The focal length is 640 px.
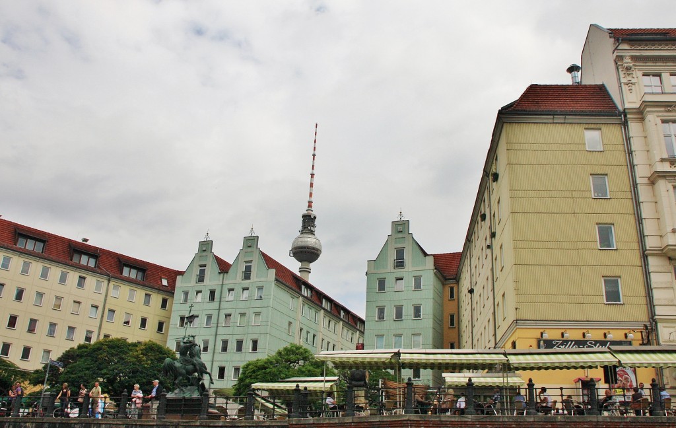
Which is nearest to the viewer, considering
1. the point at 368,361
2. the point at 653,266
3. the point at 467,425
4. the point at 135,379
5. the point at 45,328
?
the point at 467,425

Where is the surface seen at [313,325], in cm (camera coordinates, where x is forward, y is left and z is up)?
(7812, 302, -1364)

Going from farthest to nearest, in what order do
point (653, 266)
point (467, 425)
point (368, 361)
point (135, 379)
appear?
point (135, 379) > point (653, 266) > point (368, 361) > point (467, 425)

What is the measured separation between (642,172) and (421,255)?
108ft

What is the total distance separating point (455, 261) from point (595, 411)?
161 ft

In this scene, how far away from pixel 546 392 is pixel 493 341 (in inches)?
396

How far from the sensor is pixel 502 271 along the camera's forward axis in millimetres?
36969

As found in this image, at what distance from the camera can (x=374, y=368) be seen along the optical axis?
2952cm

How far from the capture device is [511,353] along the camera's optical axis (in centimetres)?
2647

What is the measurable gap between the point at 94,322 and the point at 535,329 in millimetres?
53778

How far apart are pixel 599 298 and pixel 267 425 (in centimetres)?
1793

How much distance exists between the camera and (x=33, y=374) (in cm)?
5556

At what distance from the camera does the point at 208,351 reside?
68625 millimetres

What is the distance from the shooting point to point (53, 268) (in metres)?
68.8

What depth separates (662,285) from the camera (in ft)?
105

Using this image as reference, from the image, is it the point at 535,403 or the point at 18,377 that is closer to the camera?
the point at 535,403

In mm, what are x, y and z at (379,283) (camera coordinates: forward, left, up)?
(65625, -4293, -7133)

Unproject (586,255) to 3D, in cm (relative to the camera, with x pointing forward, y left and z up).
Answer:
(3325, -1290, -218)

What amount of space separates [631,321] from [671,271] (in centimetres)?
356

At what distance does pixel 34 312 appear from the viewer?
2594 inches

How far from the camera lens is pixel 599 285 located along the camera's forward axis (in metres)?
32.6

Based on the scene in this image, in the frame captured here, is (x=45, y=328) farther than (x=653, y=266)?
Yes

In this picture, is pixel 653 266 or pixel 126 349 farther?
pixel 126 349
